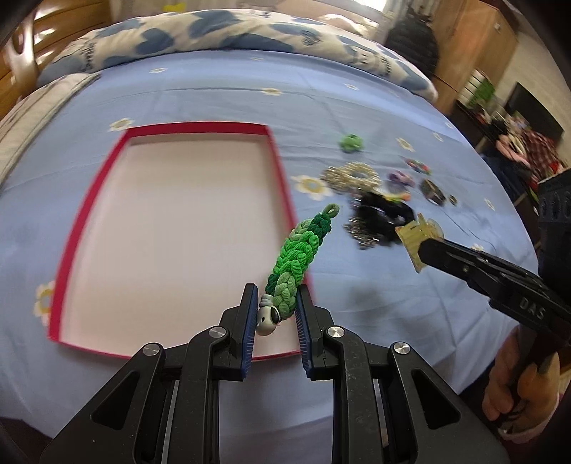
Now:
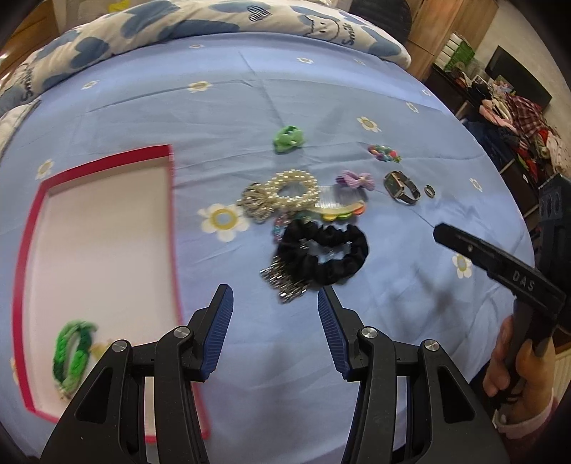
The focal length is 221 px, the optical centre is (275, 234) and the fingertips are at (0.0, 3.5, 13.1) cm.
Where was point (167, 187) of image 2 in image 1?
[267, 155]
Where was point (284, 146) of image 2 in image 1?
[350, 147]
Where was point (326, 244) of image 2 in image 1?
[388, 212]
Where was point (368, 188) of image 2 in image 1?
[411, 185]
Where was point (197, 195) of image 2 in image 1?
[289, 166]
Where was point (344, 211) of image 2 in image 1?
[396, 196]
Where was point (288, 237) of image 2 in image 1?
[364, 203]
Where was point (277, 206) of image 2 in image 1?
[352, 183]
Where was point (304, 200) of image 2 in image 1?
[371, 182]
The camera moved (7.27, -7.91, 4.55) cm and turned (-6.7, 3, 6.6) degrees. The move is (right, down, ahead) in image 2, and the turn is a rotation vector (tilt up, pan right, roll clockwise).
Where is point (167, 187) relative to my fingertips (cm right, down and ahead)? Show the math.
In image 1: (267, 155)
Lens distortion: too large to triangulate
Estimated depth ≈ 21.9 cm
Right of the camera ≈ -12.0 cm
Down from the camera ≈ -5.3 cm
From the fingertips = (right, down, depth) - fingertips = (-12.0, -5.3, 21.9) - (0.0, 3.5, 13.1) = (-12.0, -8.8, 8.8) cm
Is that point where the fingertips would close? no
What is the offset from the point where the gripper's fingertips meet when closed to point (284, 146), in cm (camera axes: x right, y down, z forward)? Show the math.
In image 1: (350, 147)
Lens distortion: too large to triangulate
Estimated depth ≈ 26.9 cm
Right of the camera ≈ 1.1 cm
Down from the camera ≈ -11.4 cm
From the fingertips = (right, down, depth) - fingertips = (1.1, -11.4, 26.9) - (0.0, 3.5, 13.1) = (1.1, -14.9, 13.8) cm
Is that point where the fingertips would close? no
